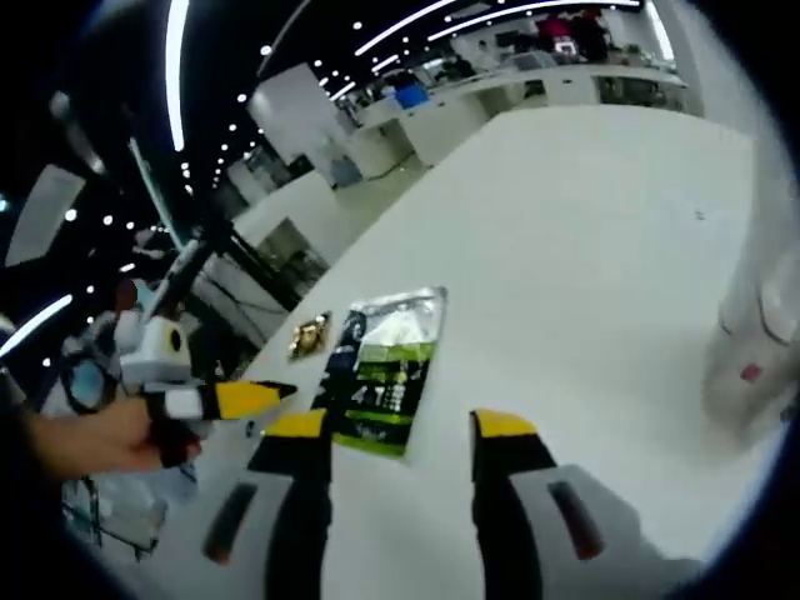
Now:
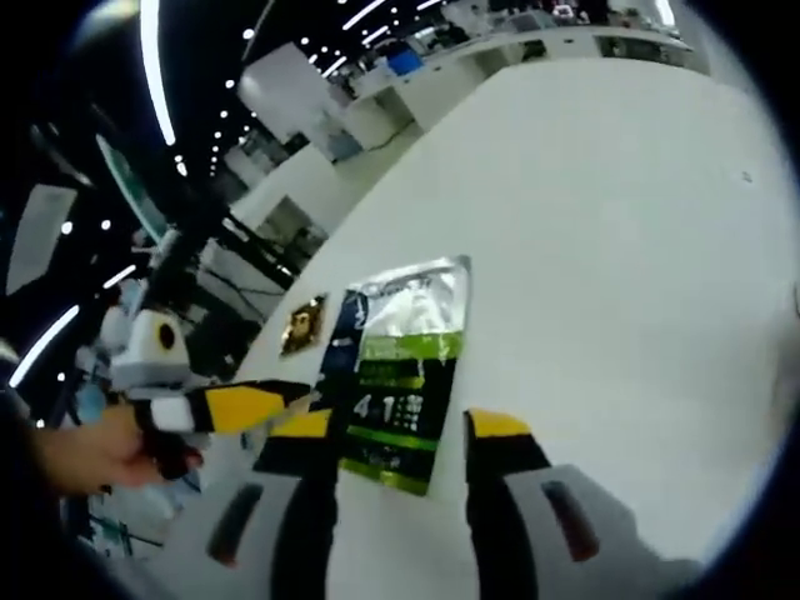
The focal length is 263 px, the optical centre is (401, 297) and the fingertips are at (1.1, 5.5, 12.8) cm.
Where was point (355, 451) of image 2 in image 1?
[350, 430]
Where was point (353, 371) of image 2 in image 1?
[352, 370]
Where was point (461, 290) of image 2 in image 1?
[438, 313]
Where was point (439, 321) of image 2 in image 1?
[419, 335]
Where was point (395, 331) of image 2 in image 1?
[386, 342]
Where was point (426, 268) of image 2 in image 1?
[413, 296]
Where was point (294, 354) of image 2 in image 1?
[302, 358]
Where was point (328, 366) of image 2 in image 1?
[332, 367]
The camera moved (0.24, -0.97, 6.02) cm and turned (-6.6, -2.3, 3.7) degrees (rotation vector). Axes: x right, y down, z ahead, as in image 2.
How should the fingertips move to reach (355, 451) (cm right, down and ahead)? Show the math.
Match in image 1: (350, 430)
Lens distortion: too large to triangulate
Depth ≈ 13.9 cm
Right of the camera ≈ -2.8 cm
Down from the camera ≈ 9.5 cm
Offset = (right, down, depth) − fingertips = (-2.8, 9.5, 13.9) − (1.1, 5.5, 12.8) = (-3.9, 4.0, 1.1) cm
Would closing now pinch that exact spot? no
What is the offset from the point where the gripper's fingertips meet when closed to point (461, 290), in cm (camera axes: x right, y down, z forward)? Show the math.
Match in image 1: (438, 313)
Lens distortion: too large to triangulate
Depth ≈ 16.7 cm
Right of the camera = (x − centre x) × depth / focal length = (461 − 401) × 16.7 / 263 = 3.8 cm
Down from the camera = (y − centre y) × depth / focal length = (290 − 297) × 16.7 / 263 = -0.4 cm
Offset = (right, down, depth) − fingertips = (3.8, -0.4, 16.7) − (1.1, 5.5, 12.8) = (2.7, -5.9, 3.9) cm
Would closing now pinch that exact spot? no
